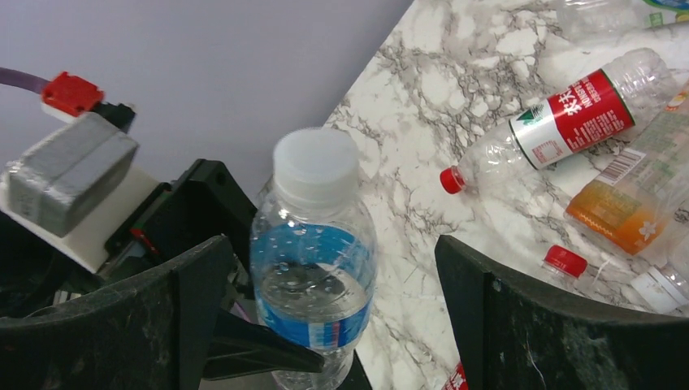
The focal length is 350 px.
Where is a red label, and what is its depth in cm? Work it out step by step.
Pixel: (591, 115)
Edges: (573, 84), (603, 139)
Apparent size = √((603 - 573)² + (139 - 84)²) = 63 px
Physical size ≈ 5.9 cm
Depth = focal length · physical size / apparent size = 350 · 5.9 / 63 = 32.8 cm
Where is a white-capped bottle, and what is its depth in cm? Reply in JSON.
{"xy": [312, 229], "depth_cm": 15.2}
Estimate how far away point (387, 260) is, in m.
0.51
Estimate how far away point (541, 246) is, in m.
0.37
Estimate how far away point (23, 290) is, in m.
0.19
